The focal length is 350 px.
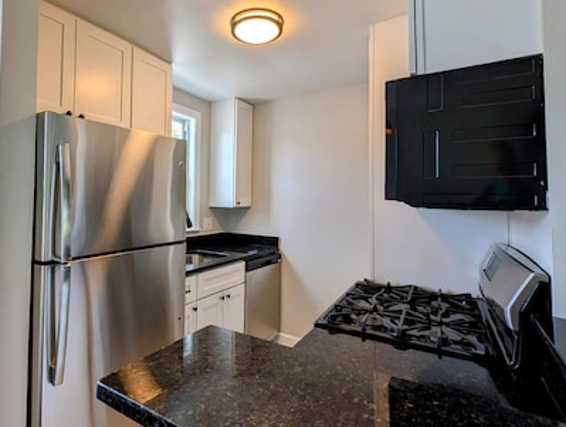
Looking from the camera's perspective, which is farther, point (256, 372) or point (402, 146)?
point (402, 146)

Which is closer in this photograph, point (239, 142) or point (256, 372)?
point (256, 372)

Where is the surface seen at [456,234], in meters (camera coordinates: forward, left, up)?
(1.87, -0.81, -0.09)

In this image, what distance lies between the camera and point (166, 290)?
179cm

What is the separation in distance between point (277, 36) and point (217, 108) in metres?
1.56

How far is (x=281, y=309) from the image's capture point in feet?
11.4

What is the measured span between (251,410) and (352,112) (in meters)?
2.86

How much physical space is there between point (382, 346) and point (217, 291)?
1567 millimetres

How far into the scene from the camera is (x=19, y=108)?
113cm

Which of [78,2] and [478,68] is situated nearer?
[478,68]

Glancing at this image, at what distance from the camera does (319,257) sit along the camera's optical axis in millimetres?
3318

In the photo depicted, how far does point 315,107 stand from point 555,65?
2.34m

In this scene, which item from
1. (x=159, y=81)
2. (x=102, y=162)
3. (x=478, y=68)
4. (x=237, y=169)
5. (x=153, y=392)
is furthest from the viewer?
(x=237, y=169)

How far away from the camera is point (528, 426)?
59 cm

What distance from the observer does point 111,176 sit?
1.44 metres

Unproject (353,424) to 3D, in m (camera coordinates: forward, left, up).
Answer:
(0.58, -0.10, -0.31)

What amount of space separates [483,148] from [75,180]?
1.41 metres

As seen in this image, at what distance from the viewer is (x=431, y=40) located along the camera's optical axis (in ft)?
3.96

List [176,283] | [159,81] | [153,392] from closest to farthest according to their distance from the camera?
[153,392] → [176,283] → [159,81]

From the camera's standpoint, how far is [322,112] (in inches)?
127

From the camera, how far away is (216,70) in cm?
258

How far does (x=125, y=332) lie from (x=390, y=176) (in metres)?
1.38

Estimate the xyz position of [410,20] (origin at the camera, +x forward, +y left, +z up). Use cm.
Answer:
(125, -43, 68)
